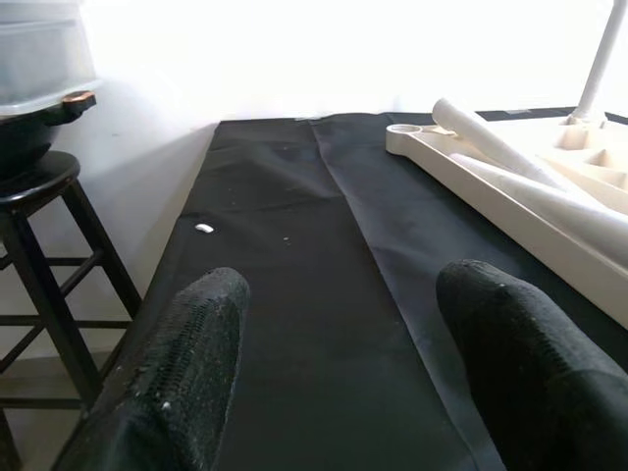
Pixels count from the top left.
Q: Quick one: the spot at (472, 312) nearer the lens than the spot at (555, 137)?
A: Yes
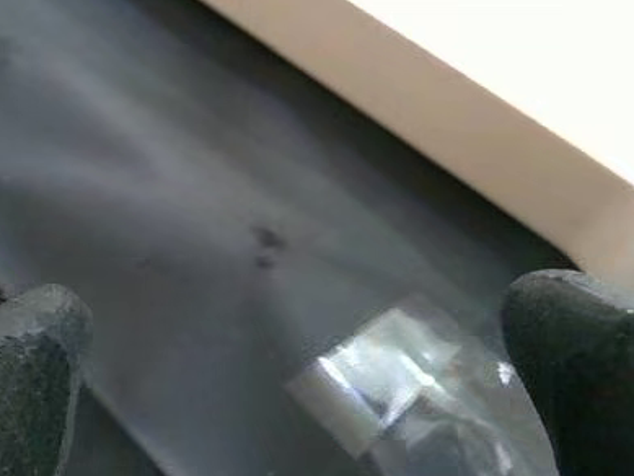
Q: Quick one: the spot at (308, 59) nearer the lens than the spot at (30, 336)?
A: No
